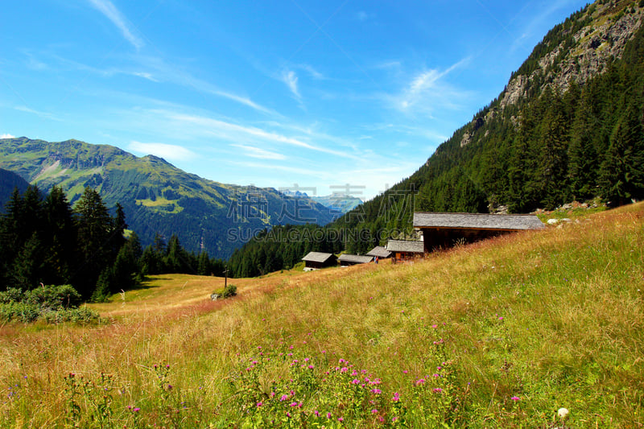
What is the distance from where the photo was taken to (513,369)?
12.3ft

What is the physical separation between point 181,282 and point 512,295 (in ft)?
181

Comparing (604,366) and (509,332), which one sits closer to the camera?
(604,366)

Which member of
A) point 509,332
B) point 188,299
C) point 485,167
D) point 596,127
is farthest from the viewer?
point 485,167

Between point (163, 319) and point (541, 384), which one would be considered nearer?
point (541, 384)

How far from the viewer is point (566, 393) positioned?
3115 millimetres

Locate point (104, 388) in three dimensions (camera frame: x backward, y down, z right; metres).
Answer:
(-2.96, 2.07, -2.59)

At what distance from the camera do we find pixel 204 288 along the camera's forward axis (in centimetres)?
4156

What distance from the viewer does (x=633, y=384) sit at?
287 cm

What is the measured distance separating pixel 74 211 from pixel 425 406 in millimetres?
58206

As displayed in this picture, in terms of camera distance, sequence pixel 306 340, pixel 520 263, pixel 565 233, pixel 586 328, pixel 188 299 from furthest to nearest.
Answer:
pixel 188 299
pixel 565 233
pixel 520 263
pixel 306 340
pixel 586 328

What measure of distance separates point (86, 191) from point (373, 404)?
2426 inches

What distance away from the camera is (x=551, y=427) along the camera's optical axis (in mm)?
2576

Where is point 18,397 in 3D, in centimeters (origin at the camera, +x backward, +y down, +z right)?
(-300, 220, -365)

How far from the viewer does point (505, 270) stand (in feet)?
25.3

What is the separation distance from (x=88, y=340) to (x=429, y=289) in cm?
915

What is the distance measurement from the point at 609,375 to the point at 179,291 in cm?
4861

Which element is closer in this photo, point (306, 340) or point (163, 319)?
point (306, 340)

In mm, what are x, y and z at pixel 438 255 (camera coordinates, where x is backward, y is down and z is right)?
(-16094, 2651, 7512)

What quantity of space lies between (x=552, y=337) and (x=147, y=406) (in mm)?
5985

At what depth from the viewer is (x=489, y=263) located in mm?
8953

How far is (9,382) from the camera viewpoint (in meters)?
3.38

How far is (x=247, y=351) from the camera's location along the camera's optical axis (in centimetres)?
521
